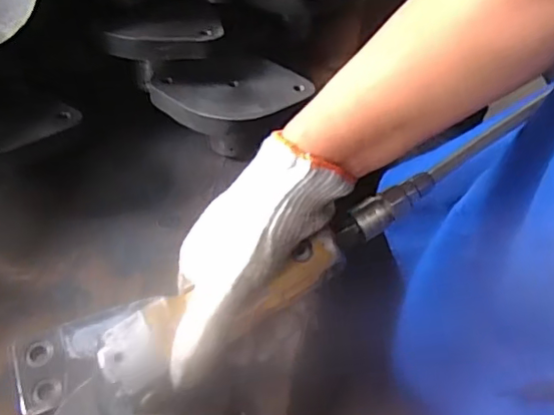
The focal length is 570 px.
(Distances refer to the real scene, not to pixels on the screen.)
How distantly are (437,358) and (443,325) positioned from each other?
0.101 ft

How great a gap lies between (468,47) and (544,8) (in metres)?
0.044

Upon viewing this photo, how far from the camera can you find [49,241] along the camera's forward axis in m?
0.569

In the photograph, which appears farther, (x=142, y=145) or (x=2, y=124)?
(x=142, y=145)

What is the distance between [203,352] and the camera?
12.99 inches

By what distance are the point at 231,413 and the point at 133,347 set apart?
10.6 cm

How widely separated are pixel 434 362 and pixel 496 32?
294mm

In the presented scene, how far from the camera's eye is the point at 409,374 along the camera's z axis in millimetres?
524

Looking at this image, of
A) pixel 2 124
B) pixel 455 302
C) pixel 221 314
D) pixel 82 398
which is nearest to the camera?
pixel 221 314

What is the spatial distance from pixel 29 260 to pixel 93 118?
17.2 cm

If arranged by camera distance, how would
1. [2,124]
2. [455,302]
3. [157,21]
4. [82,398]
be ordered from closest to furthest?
1. [82,398]
2. [455,302]
3. [2,124]
4. [157,21]

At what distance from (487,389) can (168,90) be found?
1.338ft

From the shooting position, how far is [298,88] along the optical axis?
0.614m

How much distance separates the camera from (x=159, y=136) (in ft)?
2.169

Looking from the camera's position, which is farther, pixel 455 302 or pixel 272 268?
pixel 455 302

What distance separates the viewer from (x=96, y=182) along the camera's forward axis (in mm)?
610

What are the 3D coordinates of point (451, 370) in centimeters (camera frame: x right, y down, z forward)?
(14.5, 13.5, 47.5)

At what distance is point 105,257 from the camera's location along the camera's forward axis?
574 millimetres

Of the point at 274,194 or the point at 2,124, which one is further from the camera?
the point at 2,124

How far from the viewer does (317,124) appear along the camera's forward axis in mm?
331

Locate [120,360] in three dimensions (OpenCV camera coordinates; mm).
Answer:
(-93, 91, 341)

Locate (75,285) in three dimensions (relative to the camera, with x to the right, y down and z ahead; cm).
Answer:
(-19.3, 7.4, 54.8)

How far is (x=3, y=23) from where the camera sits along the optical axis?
53.1cm
